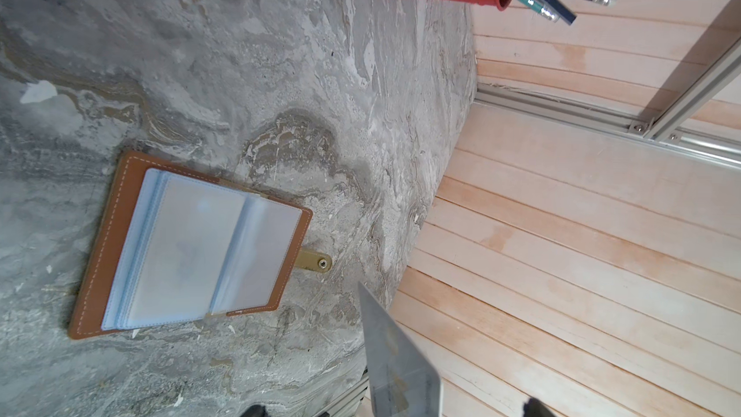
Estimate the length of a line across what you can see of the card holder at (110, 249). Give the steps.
Actual size ≈ 15.8 cm
Edges: (94, 241), (280, 299)
Size in the image = √((280 - 94)² + (299 - 241)²) = 195 px
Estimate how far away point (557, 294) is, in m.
0.677
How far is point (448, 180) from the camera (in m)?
0.772
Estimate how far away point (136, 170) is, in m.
0.162
